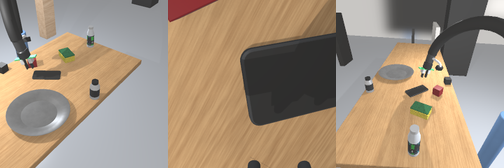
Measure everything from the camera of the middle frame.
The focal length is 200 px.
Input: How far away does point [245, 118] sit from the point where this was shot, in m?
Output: 0.179 m
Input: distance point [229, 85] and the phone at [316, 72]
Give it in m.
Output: 0.075 m
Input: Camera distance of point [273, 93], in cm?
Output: 16.7 cm
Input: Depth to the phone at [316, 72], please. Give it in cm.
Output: 17.0 cm
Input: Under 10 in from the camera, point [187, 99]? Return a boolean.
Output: true
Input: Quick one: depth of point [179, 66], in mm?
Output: 151 mm
